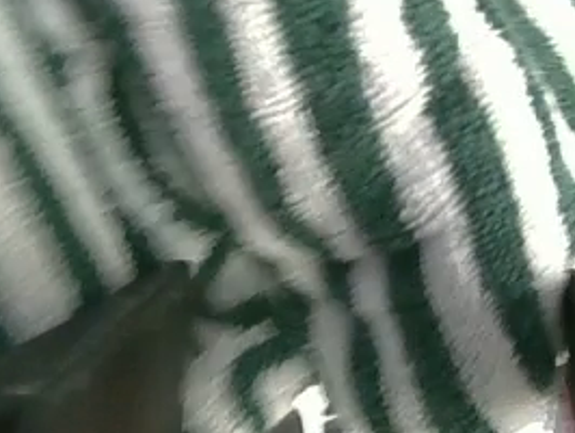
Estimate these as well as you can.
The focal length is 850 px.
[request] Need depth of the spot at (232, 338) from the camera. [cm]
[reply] ~16.2 cm.
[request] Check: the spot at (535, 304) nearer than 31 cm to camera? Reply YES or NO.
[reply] YES.
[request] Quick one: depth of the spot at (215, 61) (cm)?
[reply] ~12.0 cm.
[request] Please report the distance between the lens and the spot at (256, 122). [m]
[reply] ~0.123 m.
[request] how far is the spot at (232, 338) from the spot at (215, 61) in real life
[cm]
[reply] ~6.1 cm.
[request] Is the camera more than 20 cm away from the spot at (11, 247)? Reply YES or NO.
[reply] NO.
